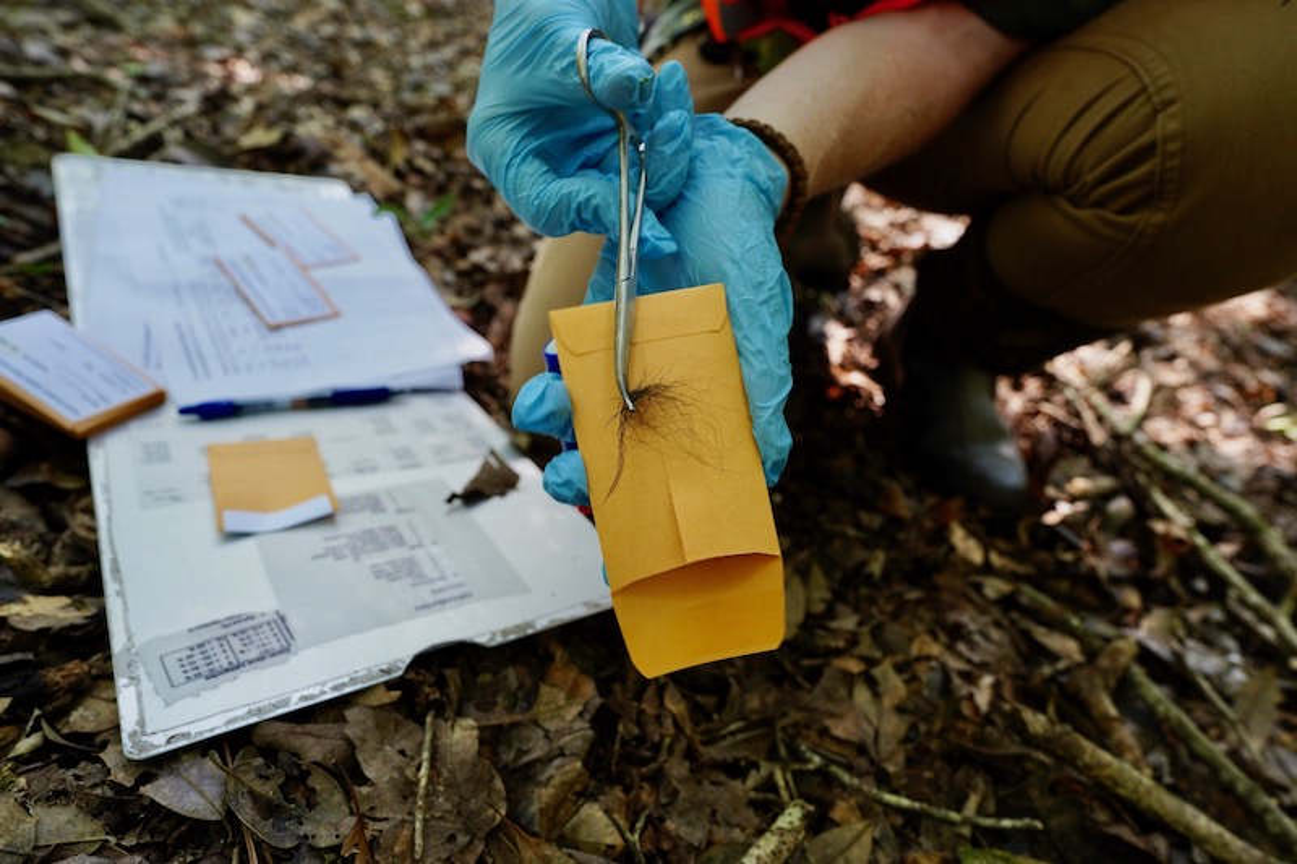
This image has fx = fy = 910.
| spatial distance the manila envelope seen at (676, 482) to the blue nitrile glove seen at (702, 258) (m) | 0.102 |
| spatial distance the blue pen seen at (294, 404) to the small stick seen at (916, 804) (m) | 0.393 |
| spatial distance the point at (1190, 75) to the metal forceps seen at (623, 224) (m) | 0.324 |
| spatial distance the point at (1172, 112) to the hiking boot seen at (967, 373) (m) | 0.224 |
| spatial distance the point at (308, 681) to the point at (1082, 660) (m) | 0.418 |
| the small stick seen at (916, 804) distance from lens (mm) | 424 |
